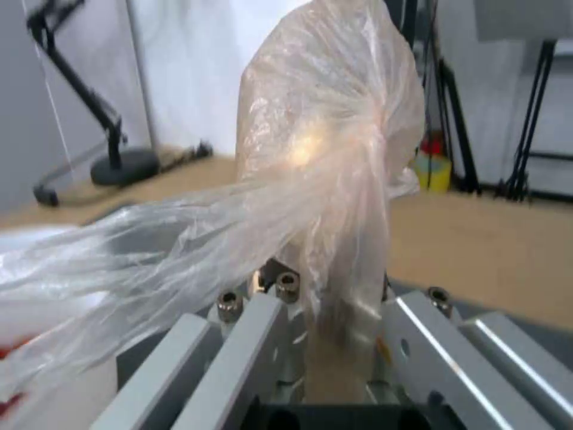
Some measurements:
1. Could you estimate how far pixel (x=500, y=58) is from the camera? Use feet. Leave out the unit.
6.7
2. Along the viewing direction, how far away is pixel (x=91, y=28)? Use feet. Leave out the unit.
2.5
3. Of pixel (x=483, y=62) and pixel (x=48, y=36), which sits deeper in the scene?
pixel (x=483, y=62)
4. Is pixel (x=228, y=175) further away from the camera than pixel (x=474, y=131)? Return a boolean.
false
